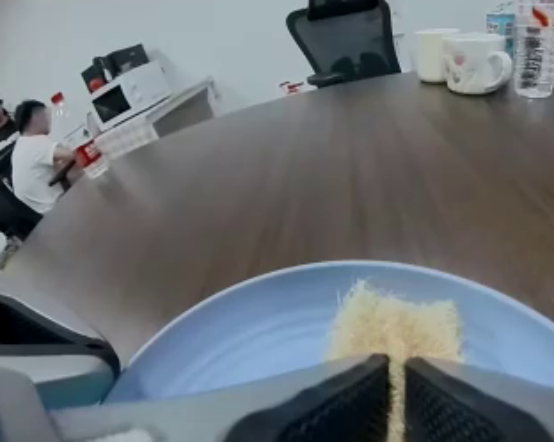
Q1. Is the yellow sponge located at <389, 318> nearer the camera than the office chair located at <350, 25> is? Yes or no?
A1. Yes.

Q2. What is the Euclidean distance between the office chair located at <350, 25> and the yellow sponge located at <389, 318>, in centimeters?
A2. 150.2 cm.

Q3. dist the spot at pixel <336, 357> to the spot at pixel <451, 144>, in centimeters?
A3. 24.8 cm.

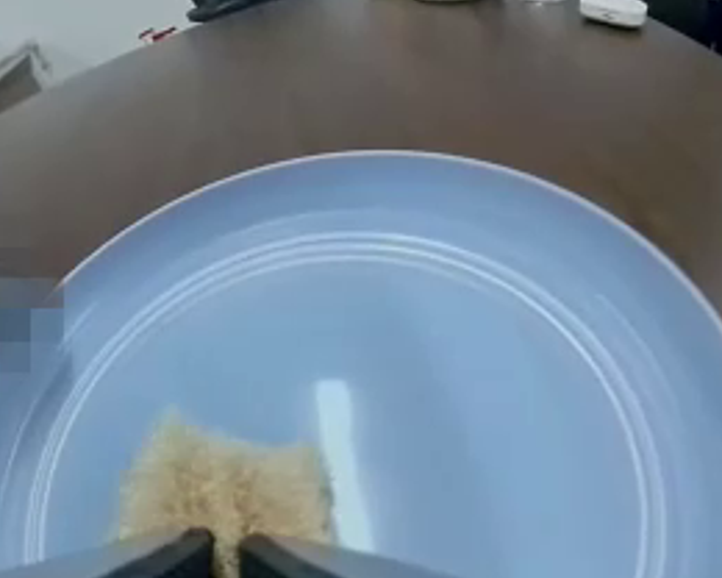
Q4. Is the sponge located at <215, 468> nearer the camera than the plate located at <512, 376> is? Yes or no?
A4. Yes.

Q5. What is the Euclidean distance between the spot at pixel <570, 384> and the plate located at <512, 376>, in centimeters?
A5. 1.9 cm.

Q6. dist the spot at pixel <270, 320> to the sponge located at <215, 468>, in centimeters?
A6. 6.5 cm.

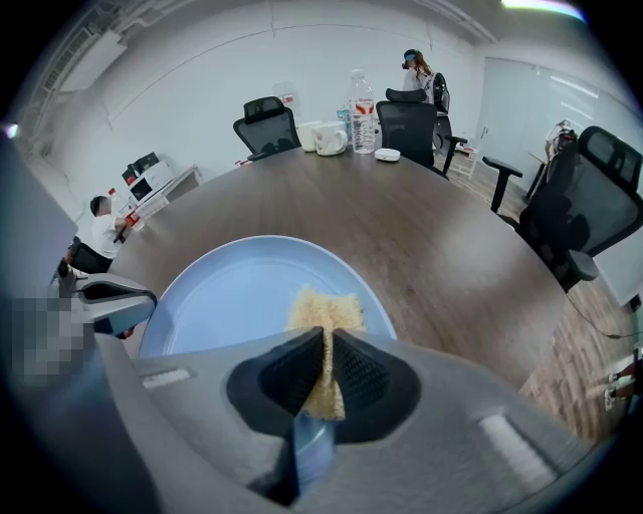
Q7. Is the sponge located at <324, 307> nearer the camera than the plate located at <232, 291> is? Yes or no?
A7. Yes.

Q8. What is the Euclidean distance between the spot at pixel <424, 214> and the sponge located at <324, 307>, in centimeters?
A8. 19.5 cm.

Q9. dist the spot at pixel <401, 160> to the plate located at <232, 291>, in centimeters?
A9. 46.6 cm.

